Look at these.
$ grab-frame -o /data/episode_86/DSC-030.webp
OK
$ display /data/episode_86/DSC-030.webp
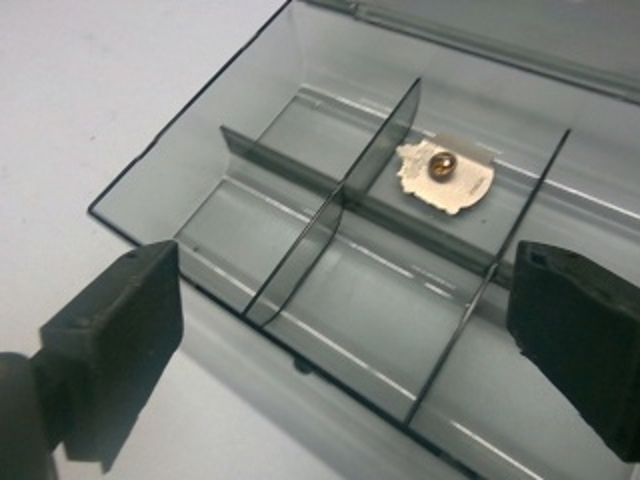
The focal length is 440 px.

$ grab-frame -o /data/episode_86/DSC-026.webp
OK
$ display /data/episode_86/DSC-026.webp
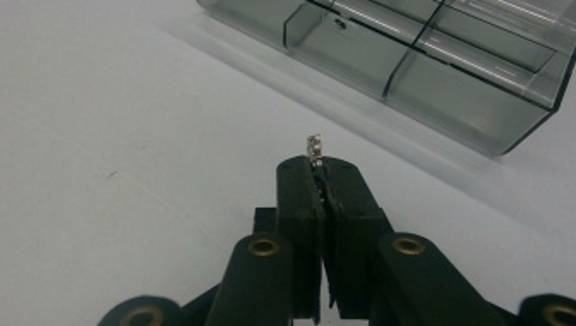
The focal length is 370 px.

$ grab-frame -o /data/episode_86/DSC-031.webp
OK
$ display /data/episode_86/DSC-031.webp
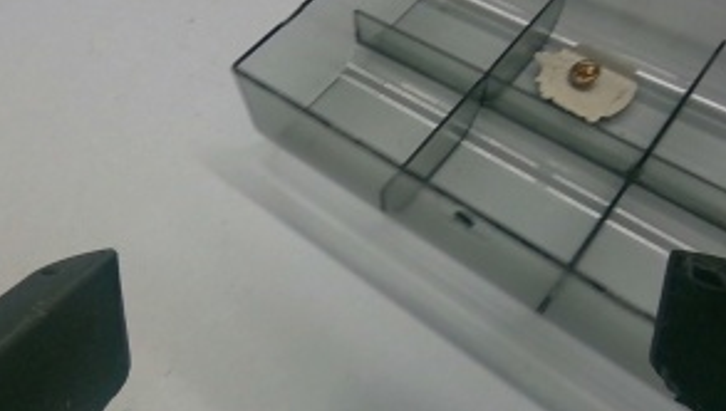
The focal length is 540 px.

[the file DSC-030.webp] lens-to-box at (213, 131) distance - 17.8 centimeters
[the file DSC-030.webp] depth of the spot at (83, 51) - 26.2 centimeters
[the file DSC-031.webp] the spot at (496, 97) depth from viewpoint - 21.5 centimeters
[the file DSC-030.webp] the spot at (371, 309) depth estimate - 16.1 centimeters
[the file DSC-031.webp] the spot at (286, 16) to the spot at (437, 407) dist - 18.7 centimeters
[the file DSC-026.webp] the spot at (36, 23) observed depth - 21.7 centimeters
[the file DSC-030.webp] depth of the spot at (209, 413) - 15.2 centimeters
